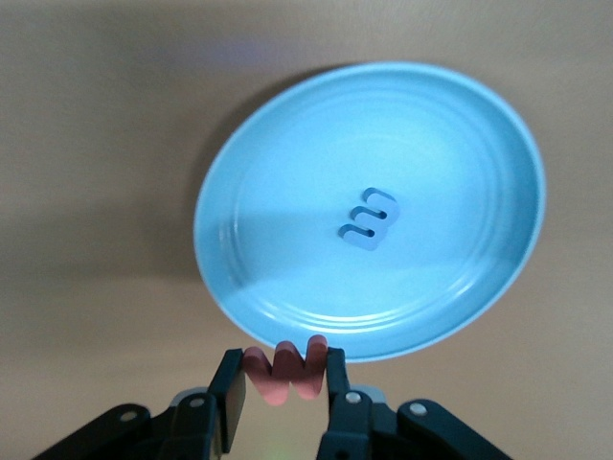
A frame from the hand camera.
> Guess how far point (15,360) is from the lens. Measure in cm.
27.7
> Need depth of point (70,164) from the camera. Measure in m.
0.199
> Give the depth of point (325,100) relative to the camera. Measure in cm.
17.9
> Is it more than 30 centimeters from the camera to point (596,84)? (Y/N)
N
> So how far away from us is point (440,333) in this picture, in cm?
25.7
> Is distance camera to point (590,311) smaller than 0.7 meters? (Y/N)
Y
